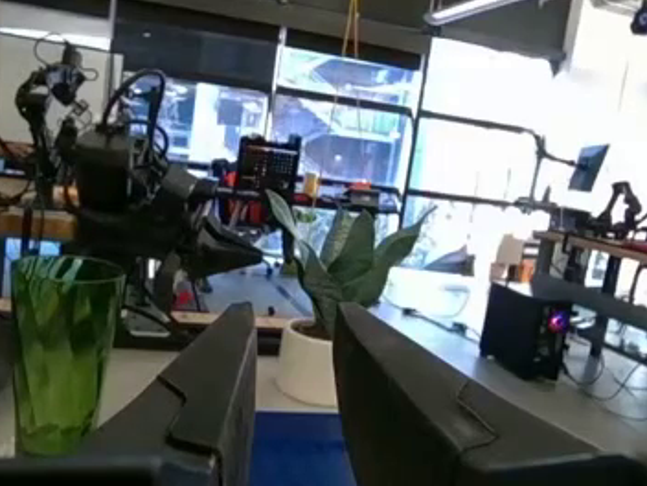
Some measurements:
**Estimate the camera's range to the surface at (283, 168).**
Approximately 4.6 metres

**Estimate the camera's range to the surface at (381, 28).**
Approximately 5.3 metres

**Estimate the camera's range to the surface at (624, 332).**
Approximately 3.8 metres

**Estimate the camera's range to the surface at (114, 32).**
Approximately 4.6 metres

